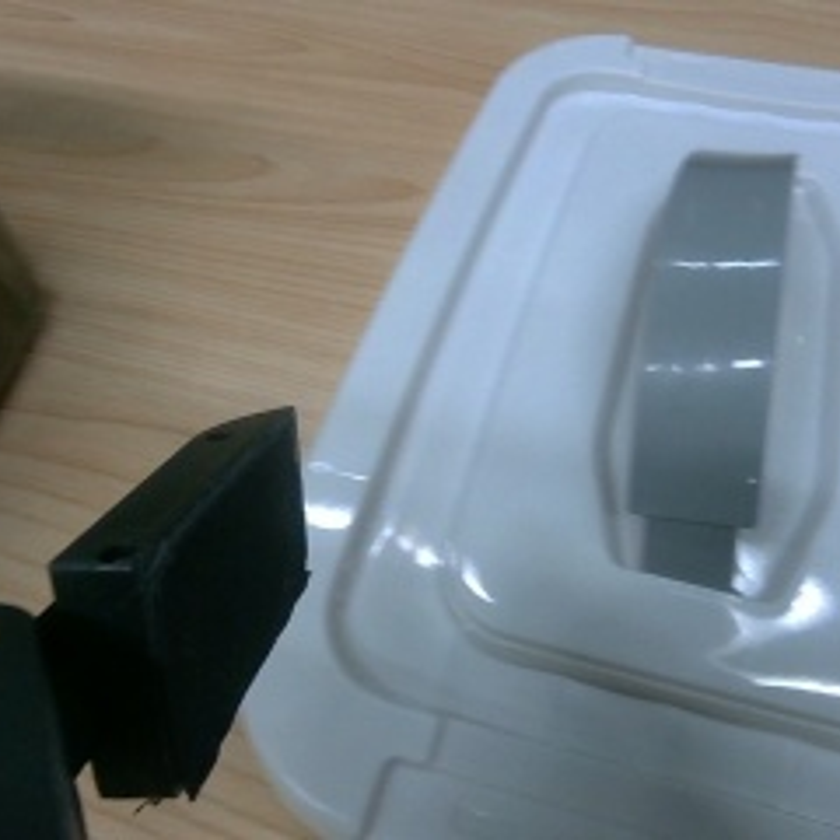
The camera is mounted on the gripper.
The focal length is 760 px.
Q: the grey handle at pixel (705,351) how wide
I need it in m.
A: Around 0.027 m across.
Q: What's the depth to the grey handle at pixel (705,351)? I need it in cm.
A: I'd estimate 14.4 cm.
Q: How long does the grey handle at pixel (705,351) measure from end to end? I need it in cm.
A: Around 9.1 cm, longest side.
